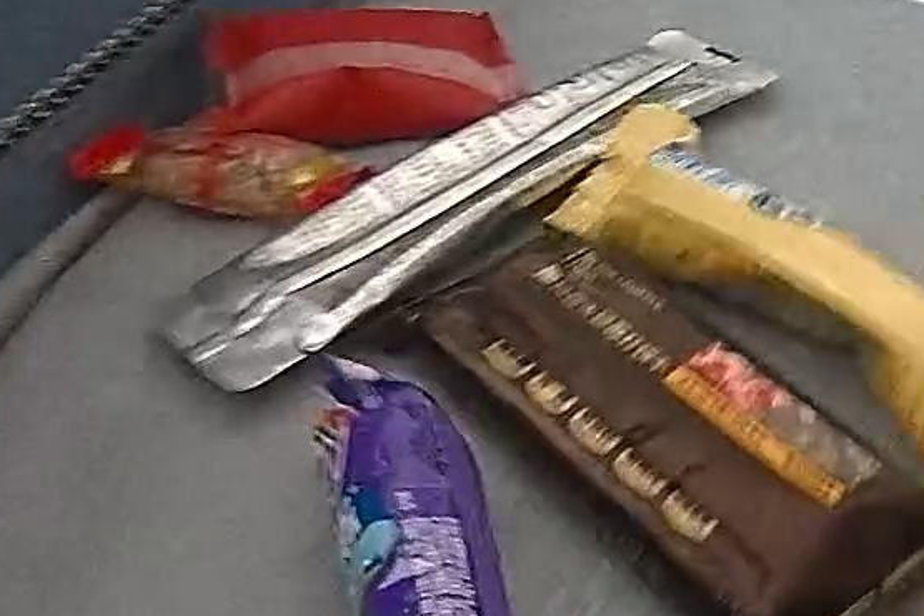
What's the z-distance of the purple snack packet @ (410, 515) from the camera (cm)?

Roughly 16.0 cm.

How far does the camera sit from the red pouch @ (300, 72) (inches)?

About 11.4 in.

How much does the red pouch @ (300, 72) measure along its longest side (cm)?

It's 7.7 cm long.

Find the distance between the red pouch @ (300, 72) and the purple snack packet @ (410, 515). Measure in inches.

I'd say 6.7 in.

